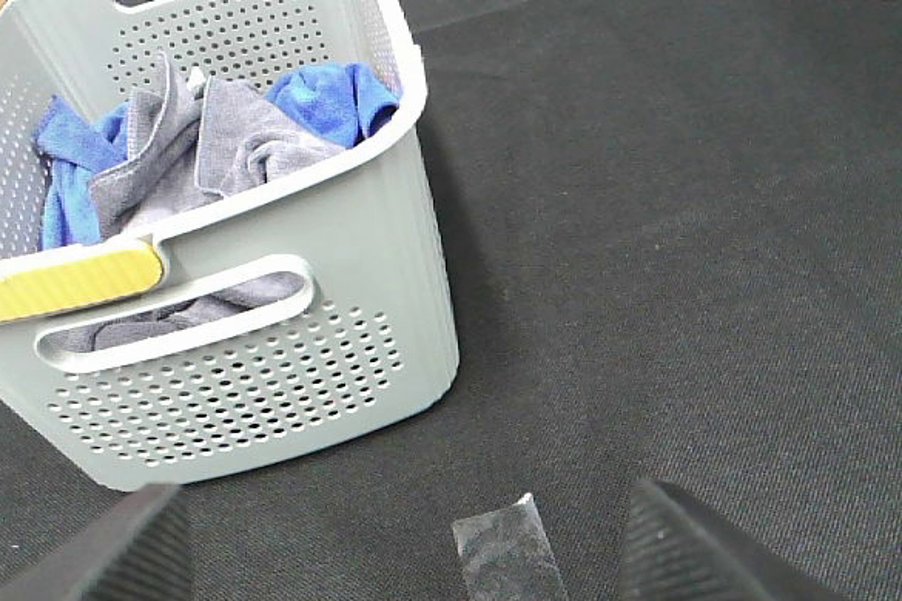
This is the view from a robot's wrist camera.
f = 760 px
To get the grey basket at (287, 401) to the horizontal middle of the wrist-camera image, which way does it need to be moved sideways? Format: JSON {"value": "right"}
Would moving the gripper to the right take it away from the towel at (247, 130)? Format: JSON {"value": true}
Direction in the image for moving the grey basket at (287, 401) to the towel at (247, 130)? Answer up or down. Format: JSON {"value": "up"}
